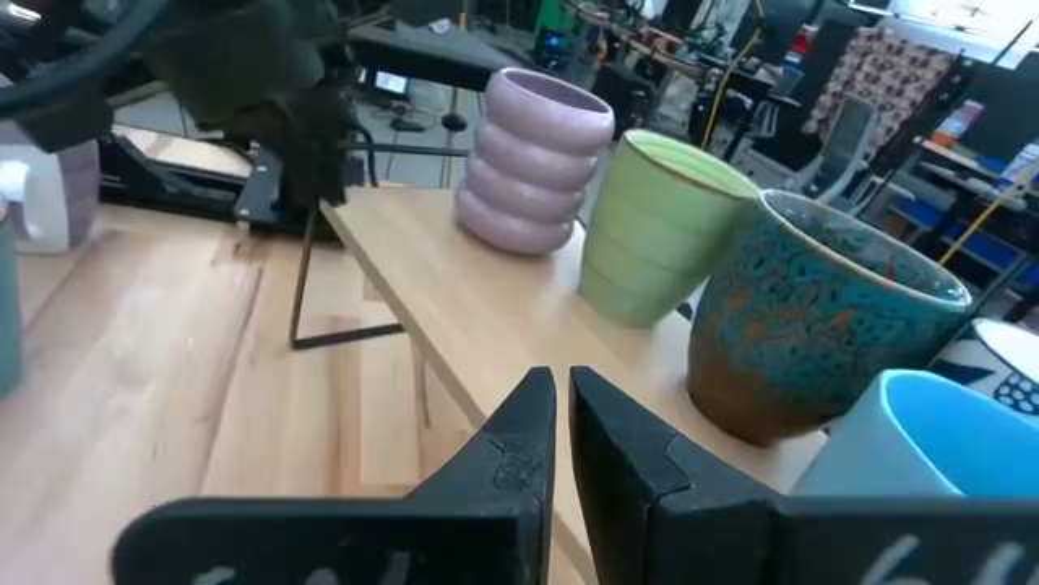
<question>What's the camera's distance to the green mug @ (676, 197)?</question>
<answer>10.8in</answer>
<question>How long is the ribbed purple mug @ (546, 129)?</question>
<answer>4.9in</answer>
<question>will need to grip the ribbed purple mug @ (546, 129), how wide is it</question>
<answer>3.1in</answer>
